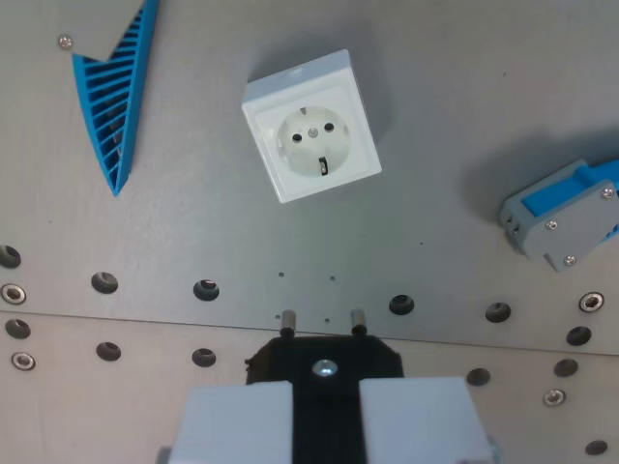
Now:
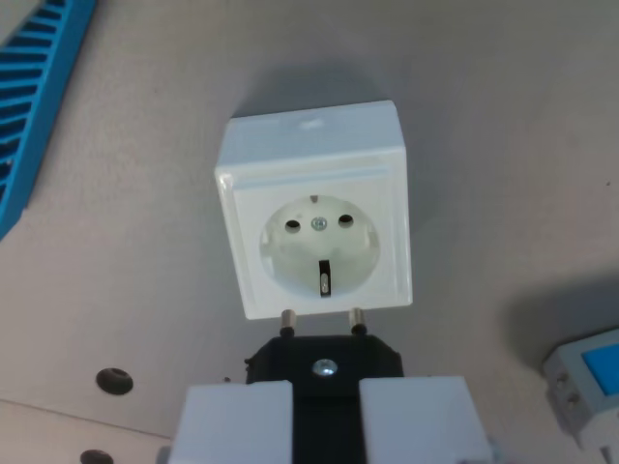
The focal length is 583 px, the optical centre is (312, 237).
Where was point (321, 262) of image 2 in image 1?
[320, 158]
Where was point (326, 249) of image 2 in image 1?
[321, 149]
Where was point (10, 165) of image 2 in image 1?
[119, 138]
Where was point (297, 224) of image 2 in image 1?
[299, 137]
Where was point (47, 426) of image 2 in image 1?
[166, 336]
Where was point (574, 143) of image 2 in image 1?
[471, 50]
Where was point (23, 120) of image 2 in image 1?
[126, 103]
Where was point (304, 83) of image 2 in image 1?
[287, 49]
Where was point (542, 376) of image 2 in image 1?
[499, 225]
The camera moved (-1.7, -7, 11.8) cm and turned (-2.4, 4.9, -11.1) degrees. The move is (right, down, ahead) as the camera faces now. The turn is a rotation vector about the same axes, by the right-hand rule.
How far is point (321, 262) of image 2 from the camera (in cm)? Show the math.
In image 1: (320, 158)
Lens distortion: small
With the camera's turn undone = (320, 158) rotated by (2.4, -4.9, 11.1) degrees = (288, 131)
Parallax in y = 131 − 262 = -131 px
Pixels from centre = 131 − 237 = -106 px
Depth = (focal length × move down − pixels from centre × move ahead) ÷ parallax = (583 × (-7) − (-106) × 11.8) ÷ (-131) = (-4081 − (-1250.8)) ÷ (-131) = -2830.2 ÷ (-131) = 21.6 cm
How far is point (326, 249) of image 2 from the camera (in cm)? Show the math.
In image 1: (321, 149)
Lens distortion: small
With the camera's turn undone = (321, 149) rotated by (2.4, -4.9, 11.1) degrees = (291, 122)
Parallax in y = 122 − 249 = -127 px
Pixels from centre = 122 − 237 = -115 px
Depth = (focal length × move down − pixels from centre × move ahead) ÷ parallax = (583 × (-7) − (-115) × 11.8) ÷ (-127) = (-4081 − (-1357)) ÷ (-127) = -2724 ÷ (-127) = 21.4 cm
